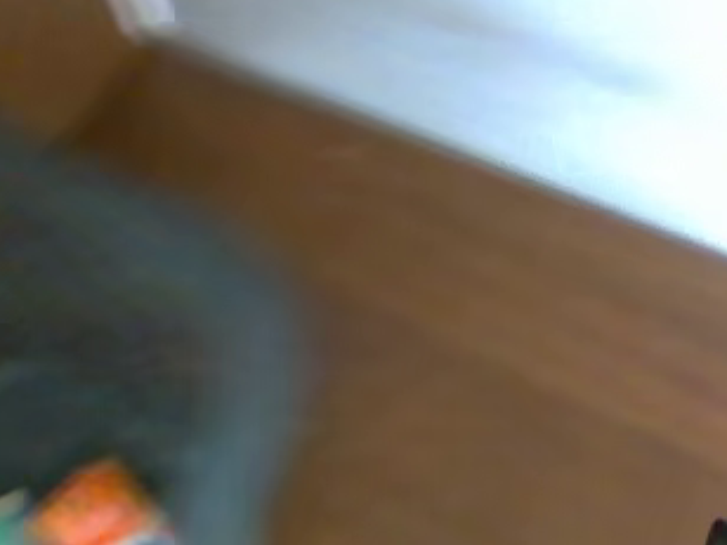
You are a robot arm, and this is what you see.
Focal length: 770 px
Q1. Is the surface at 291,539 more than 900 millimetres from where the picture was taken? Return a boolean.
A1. False

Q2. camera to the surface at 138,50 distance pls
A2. It's about 679 millimetres away.

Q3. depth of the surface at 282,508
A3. That's 491 millimetres.

